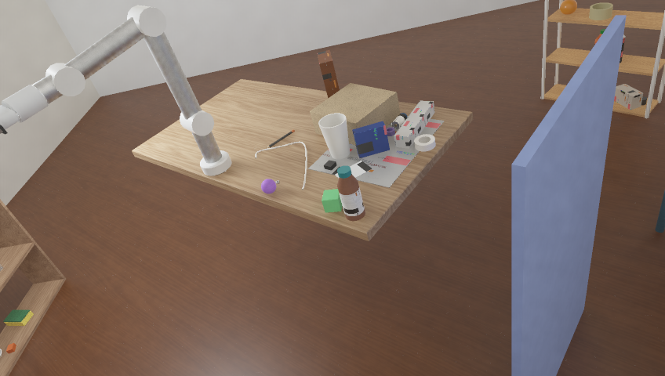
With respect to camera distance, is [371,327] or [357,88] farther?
[371,327]

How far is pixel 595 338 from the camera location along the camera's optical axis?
1486 millimetres

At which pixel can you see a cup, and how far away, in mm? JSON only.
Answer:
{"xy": [336, 135], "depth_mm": 1261}

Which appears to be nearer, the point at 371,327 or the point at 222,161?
the point at 222,161

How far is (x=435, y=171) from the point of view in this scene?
2334 mm

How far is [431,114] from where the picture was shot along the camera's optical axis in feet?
4.526

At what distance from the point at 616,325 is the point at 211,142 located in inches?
54.09

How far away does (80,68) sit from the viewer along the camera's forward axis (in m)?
1.119

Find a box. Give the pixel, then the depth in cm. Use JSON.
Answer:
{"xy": [371, 139], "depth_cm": 126.9}

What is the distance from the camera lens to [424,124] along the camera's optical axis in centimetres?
134.4

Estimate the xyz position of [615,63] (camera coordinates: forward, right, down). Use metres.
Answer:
(1.023, 0.607, -0.267)

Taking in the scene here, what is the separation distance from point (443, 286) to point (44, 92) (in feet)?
4.599

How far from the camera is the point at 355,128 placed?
50.07 inches

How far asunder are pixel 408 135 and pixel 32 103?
2.936ft

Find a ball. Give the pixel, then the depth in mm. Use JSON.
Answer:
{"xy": [268, 186], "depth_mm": 1239}

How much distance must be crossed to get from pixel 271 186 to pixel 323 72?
1.411ft

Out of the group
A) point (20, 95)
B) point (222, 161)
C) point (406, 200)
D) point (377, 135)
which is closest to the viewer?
point (20, 95)

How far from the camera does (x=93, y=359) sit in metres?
1.876

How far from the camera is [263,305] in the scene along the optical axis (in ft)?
6.229

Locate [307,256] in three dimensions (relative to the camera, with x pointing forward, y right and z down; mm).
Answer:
(2064, -107, 297)
